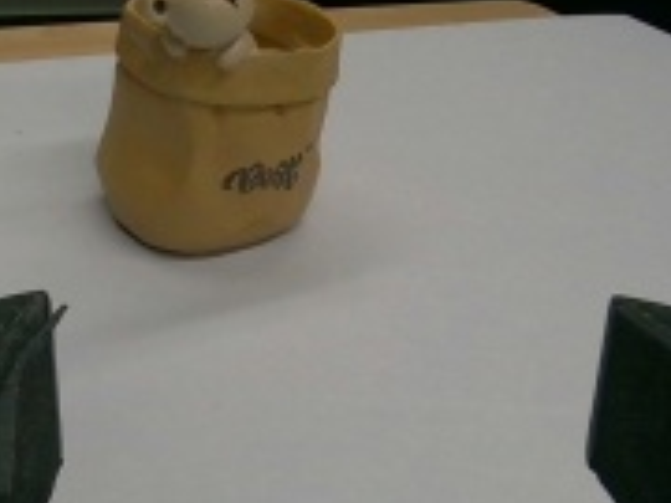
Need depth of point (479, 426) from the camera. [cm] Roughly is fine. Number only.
25
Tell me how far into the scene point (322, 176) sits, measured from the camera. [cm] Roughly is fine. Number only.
37
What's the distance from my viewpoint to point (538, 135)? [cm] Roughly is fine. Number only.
46
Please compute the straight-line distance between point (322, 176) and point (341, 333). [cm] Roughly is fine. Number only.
11
